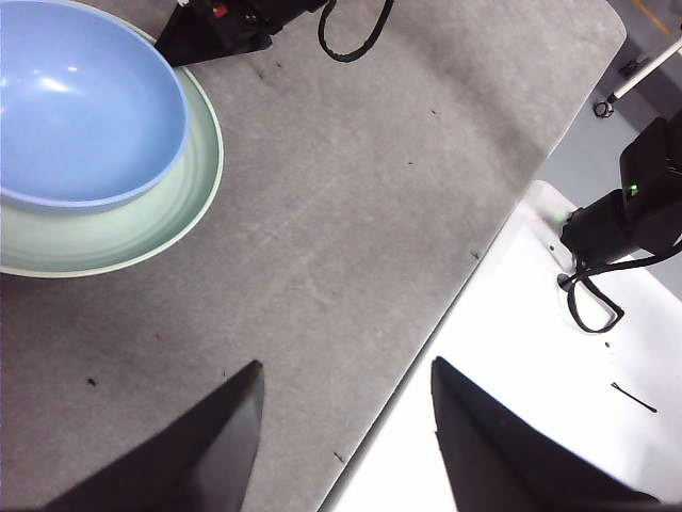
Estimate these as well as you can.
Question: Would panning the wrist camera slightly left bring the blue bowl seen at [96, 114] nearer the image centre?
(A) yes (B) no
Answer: A

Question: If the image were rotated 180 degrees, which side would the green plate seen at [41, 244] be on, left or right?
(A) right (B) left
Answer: A

